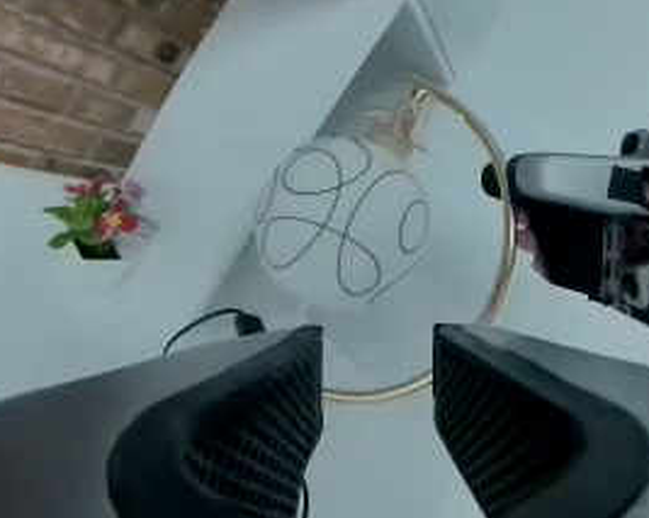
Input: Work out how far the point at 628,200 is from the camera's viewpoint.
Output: It's 163 millimeters away.
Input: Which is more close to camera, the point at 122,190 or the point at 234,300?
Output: The point at 122,190 is closest.
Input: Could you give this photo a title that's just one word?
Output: Lamp
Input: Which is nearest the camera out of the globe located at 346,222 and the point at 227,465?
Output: The closer one is the point at 227,465.
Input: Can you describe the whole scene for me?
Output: A white globe with dark looping lines hangs from a curved gold-coloured stand, seen from above on a white surface. A small potted plant with red and pink flowers sits to the left near brickwork, and a black and silver device pokes in from the right. The open black jaws of a gripper fill the bottom of the view.
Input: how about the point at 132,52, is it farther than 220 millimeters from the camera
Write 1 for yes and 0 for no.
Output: 1
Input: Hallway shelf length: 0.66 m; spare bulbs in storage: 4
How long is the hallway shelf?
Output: The hallway shelf is 0.66 m long.
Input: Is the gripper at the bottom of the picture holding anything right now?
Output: No, its two black jaws are open with nothing gripped between them.
